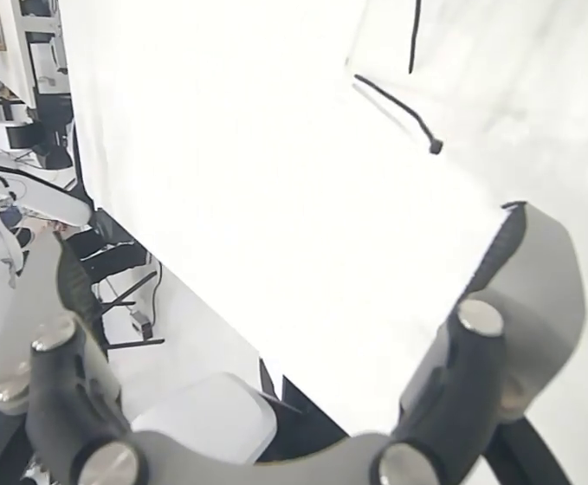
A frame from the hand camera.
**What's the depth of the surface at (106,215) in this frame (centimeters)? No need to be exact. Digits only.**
197

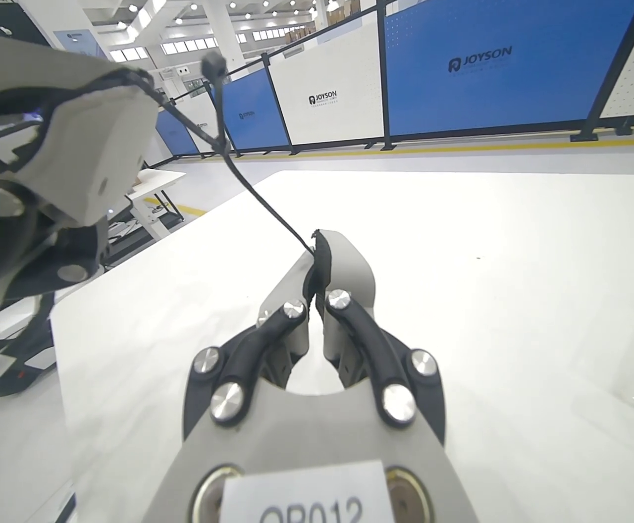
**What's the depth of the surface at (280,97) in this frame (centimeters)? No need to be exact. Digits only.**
272

